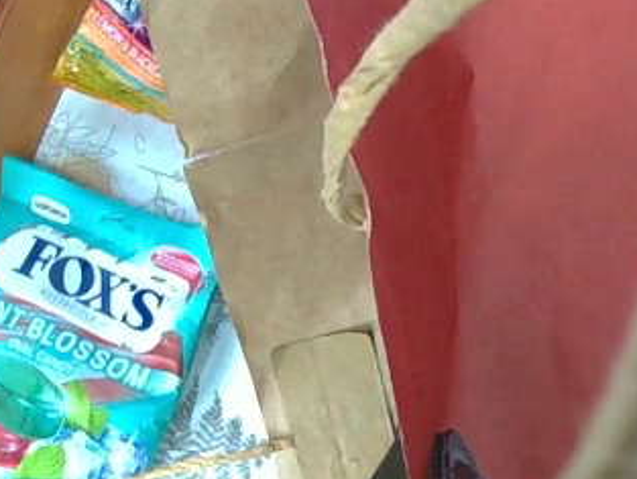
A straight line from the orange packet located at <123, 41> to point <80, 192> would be 0.07 m long.
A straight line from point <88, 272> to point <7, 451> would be 0.09 m long.
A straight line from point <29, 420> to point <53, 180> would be 0.11 m long.
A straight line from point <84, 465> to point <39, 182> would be 0.14 m long.
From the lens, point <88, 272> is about 0.39 m away.
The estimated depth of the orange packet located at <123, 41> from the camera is 0.40 m.
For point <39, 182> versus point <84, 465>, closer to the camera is point <84, 465>.
